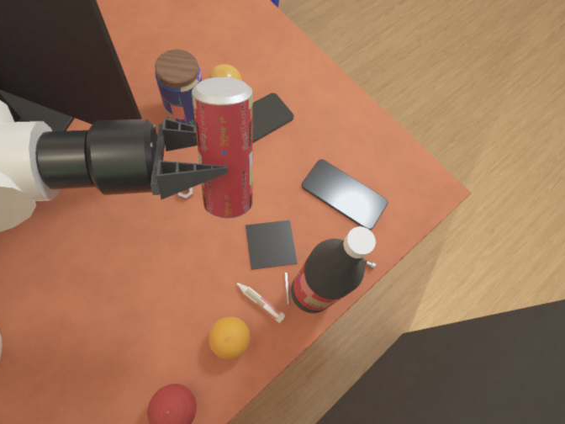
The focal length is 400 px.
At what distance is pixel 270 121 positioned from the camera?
80.6 cm

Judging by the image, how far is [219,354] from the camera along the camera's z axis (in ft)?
1.991

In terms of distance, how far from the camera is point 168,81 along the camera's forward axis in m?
0.661

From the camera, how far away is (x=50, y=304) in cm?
64.8

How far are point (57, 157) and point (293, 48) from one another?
66.7 centimetres

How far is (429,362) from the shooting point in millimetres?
1081

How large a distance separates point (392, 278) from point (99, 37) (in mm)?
1459

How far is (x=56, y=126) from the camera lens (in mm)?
752

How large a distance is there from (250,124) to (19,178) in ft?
0.662

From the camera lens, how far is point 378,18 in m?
2.186

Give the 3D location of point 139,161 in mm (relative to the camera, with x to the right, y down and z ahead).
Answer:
(-125, -44, 351)

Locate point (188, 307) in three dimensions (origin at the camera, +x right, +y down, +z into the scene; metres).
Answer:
(-0.156, 0.159, 0.668)

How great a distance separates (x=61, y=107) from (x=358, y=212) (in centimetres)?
53.9

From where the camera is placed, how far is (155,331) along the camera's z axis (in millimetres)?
649

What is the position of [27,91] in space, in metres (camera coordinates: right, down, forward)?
(-0.408, -0.193, 0.644)

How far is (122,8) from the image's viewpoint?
882 millimetres

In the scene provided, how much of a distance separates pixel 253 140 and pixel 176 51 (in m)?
0.209

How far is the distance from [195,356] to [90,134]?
1.376 ft
